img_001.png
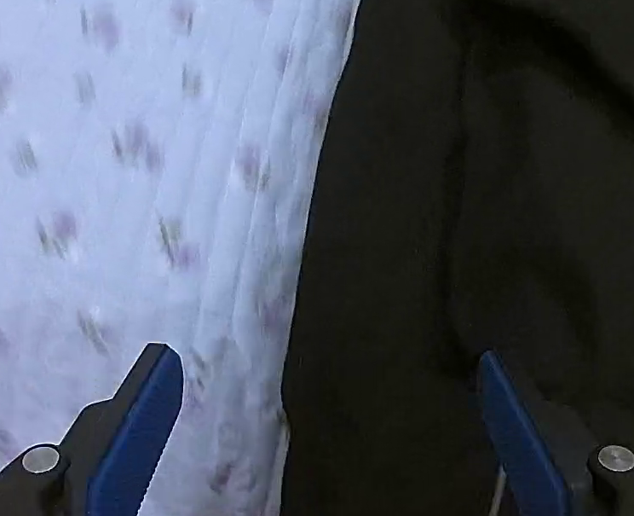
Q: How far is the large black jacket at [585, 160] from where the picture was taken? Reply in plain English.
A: From the lens, the large black jacket at [585, 160] is about 20.1 cm away.
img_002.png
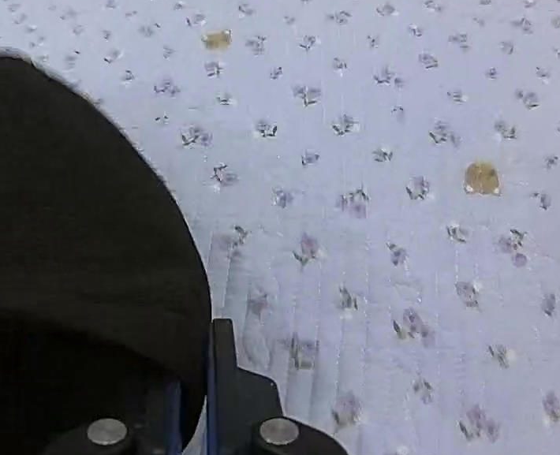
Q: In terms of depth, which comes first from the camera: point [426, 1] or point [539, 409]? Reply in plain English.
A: In the depth comparison of point [426, 1] and point [539, 409], the closer one is point [539, 409].
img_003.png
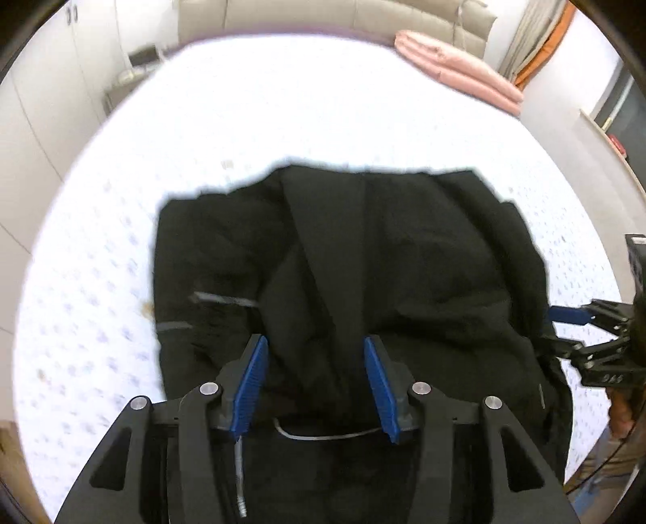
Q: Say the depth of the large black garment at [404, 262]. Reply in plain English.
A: The camera sees the large black garment at [404, 262] at a depth of 14.4 cm.
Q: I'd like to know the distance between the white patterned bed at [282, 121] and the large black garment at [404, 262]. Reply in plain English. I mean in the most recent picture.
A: The real-world distance between the white patterned bed at [282, 121] and the large black garment at [404, 262] is approximately 40.0 cm.
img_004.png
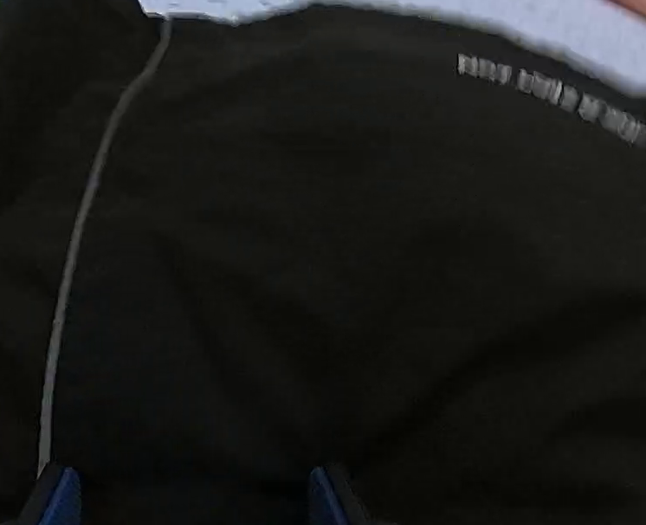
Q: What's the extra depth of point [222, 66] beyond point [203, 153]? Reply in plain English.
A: Measured from the camera, point [222, 66] sits behind point [203, 153] by 2.8 cm.
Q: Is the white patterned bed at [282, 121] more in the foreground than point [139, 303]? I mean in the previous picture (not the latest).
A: No.
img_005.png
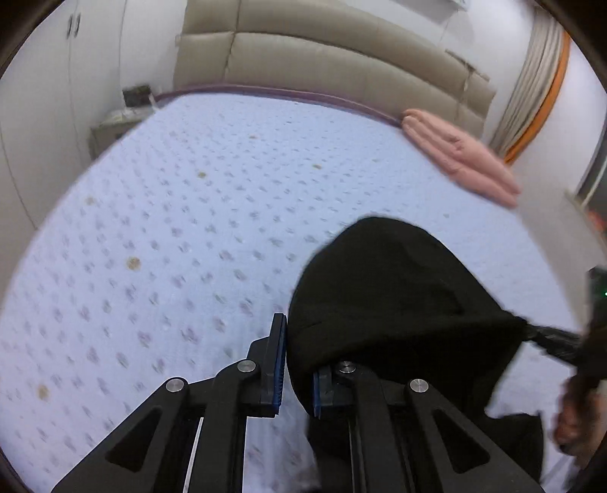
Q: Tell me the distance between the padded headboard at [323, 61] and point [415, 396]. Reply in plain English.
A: The 3D distance between the padded headboard at [323, 61] and point [415, 396] comes to 122.0 cm.
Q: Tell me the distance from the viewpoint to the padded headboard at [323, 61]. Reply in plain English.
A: From the lens, the padded headboard at [323, 61] is about 80.5 cm away.
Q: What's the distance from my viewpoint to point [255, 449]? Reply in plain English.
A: Point [255, 449] has a depth from the camera of 15.8 cm.
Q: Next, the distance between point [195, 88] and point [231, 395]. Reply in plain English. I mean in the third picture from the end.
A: Point [231, 395] lies at a distance from point [195, 88] of about 71.3 cm.
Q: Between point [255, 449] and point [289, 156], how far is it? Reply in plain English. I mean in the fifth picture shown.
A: The distance separating point [289, 156] and point [255, 449] is roughly 54.0 cm.
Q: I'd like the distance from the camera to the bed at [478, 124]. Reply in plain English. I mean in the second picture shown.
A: The bed at [478, 124] has a depth from the camera of 30.6 cm.
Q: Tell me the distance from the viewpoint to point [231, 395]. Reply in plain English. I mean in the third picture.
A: The distance from the camera to point [231, 395] comes out to 7.1 cm.
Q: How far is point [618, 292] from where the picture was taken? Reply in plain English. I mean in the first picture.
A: The distance from the camera to point [618, 292] is 18.8 cm.
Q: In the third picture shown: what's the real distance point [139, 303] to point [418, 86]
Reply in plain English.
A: Measured in 3D, the distance from point [139, 303] to point [418, 86] is 94.8 cm.
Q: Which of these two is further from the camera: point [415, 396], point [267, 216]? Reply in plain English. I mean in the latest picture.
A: Of point [415, 396] and point [267, 216], the one with the larger depth is point [267, 216].
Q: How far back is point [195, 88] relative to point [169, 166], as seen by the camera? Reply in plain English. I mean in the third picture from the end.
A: The depth gap between point [169, 166] and the farther point [195, 88] is 13.2 cm.
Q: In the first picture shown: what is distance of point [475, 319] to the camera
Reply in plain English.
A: The estimated depth of point [475, 319] from the camera is 16.9 cm.
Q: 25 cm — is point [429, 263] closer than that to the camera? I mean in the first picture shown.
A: Yes.
